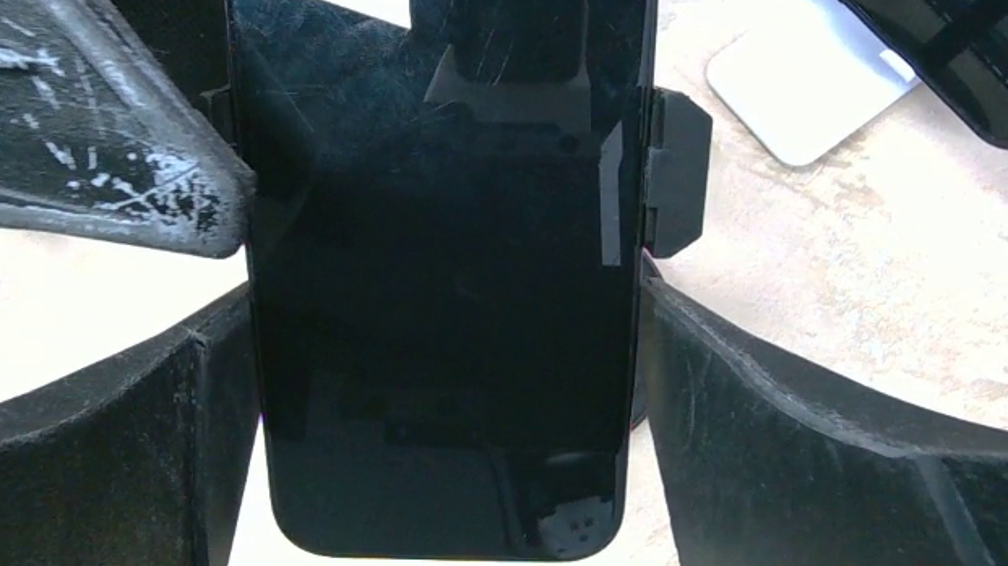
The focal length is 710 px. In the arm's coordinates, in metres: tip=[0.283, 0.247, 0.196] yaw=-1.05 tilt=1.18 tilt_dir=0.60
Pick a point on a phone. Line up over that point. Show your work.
Phone: at (450, 193)
Spot straight below the gripper: (453, 292)
Error right in the picture ≈ 0.007 m
Error up in the picture ≈ 0.011 m
Picture right, in the arm's axes = (cos(yaw), sin(yaw)) = (cos(-1.05), sin(-1.05)) = (0.498, -0.867)
Picture up, in the arm's axes = (-sin(yaw), cos(yaw)) = (0.867, 0.498)
Move = error right * picture right + error up * picture up = 0.007 * (0.498, -0.867) + 0.011 * (0.867, 0.498) = (0.013, -0.001) m
Goal = tip + move = (0.283, 0.247) + (0.013, -0.001) = (0.296, 0.246) m
Distance to move = sqrt(0.013^2 + (-0.001)^2) = 0.013 m
Lined up already (within 0.02 m)? 0.013 < 0.02, so yes
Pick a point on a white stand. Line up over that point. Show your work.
White stand: at (799, 88)
Spot straight below the gripper: (453, 292)
Error right in the picture ≈ 0.126 m
Error up in the picture ≈ 0.121 m
Picture right, in the arm's axes = (cos(yaw), sin(yaw)) = (cos(-1.05), sin(-1.05)) = (0.498, -0.867)
Picture up, in the arm's axes = (-sin(yaw), cos(yaw)) = (0.867, 0.498)
Move = error right * picture right + error up * picture up = 0.126 * (0.498, -0.867) + 0.121 * (0.867, 0.498) = (0.168, -0.049) m
Goal = tip + move = (0.283, 0.247) + (0.168, -0.049) = (0.451, 0.198) m
Distance to move = sqrt(0.168^2 + (-0.049)^2) = 0.175 m
Lined up already (within 0.02 m)? 0.175 >= 0.02, so no
